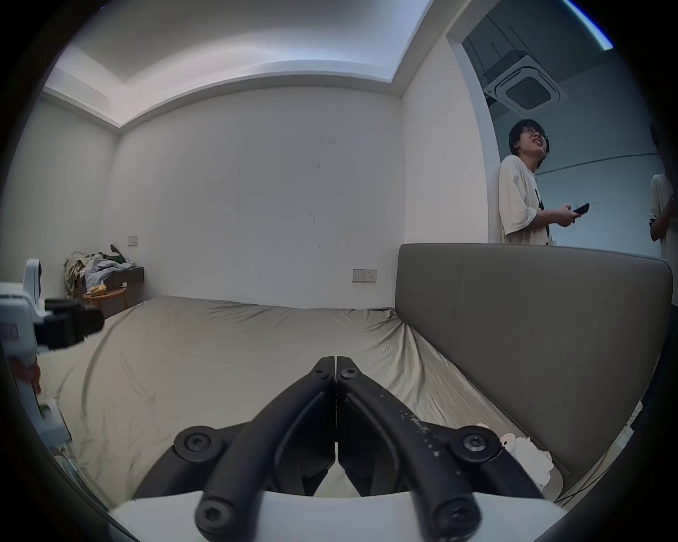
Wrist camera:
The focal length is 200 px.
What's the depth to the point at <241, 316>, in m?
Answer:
1.134 m.
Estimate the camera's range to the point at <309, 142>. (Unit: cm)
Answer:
129.5 cm.
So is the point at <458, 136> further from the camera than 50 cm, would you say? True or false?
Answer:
True.
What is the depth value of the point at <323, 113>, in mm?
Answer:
1268 mm.
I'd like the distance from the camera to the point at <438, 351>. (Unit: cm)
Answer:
80.8 cm.
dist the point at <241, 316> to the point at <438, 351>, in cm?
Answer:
111.7 cm.
